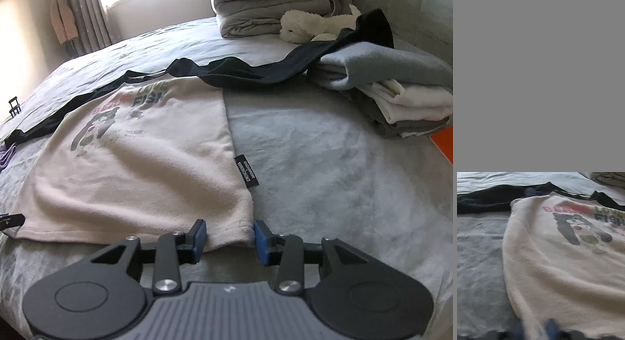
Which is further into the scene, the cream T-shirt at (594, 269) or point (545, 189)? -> Point (545, 189).
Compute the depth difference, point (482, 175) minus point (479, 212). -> 25.1 cm.
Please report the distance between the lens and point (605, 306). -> 17.1 cm.
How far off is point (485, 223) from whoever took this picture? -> 28.6 cm.
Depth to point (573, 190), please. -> 53.0 cm.
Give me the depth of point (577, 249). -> 25.5 cm.
